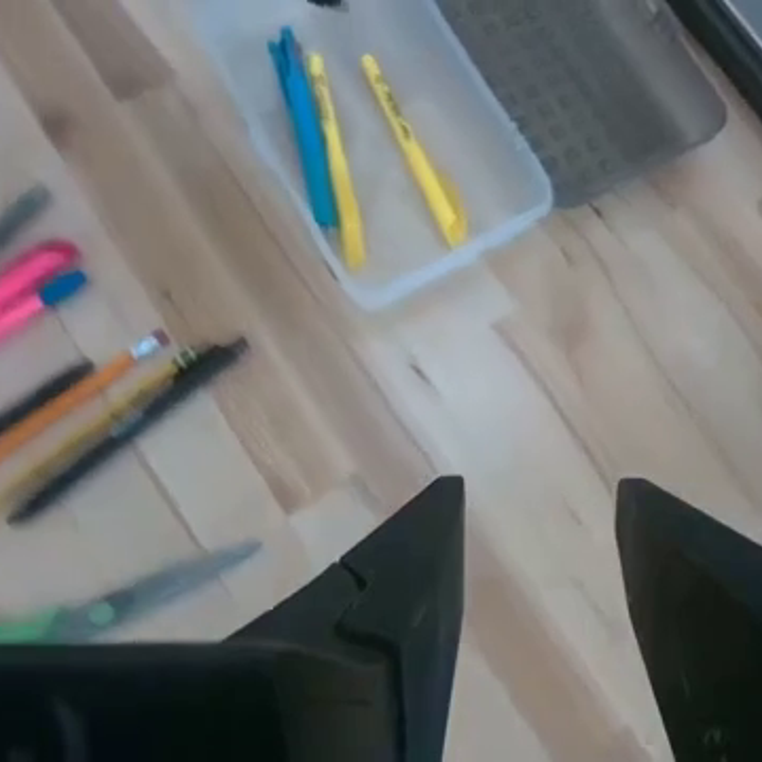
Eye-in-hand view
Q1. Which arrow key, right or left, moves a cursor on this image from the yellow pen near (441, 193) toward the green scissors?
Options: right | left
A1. left

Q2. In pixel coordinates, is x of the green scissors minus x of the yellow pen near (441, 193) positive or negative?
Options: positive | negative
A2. negative

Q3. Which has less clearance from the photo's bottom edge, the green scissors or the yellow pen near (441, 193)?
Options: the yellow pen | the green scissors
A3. the green scissors

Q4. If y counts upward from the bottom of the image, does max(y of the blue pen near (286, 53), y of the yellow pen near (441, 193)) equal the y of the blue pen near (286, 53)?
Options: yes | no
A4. yes

